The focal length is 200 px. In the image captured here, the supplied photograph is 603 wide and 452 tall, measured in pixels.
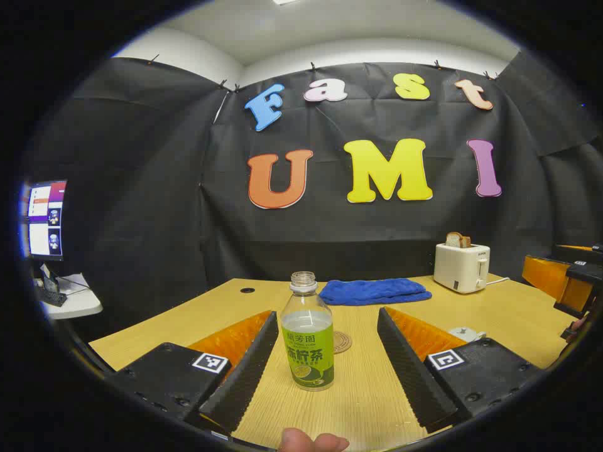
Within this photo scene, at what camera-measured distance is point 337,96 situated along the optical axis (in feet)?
2.67

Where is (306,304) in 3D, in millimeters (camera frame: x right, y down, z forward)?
(3, 91, 191)

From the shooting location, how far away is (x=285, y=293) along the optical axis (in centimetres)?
64.2

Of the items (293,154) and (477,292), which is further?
(293,154)

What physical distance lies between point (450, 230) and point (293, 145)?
0.81 m

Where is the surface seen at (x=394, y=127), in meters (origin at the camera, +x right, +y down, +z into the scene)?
(0.405, -0.516, 0.741)

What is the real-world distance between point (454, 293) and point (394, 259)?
0.990ft

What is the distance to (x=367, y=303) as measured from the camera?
1.606 ft

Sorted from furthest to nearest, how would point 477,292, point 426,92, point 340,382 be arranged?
point 426,92, point 477,292, point 340,382

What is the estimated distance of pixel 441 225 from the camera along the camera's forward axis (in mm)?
666

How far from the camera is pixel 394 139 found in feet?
2.42

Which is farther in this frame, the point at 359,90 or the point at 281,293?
the point at 359,90

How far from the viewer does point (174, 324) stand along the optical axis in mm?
363

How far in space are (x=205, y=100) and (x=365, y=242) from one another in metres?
1.29

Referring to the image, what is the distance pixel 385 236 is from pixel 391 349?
69.5cm

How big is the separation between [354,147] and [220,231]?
0.75m

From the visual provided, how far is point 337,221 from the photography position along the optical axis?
0.77m

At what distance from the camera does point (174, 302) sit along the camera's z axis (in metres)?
0.71

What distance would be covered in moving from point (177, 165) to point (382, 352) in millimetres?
1093

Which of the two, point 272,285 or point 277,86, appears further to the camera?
point 277,86

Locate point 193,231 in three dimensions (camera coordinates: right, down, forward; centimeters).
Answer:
(-52.4, 2.6, 87.3)

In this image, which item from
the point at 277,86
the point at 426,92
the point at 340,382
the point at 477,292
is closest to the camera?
the point at 340,382

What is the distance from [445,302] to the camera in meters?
0.41
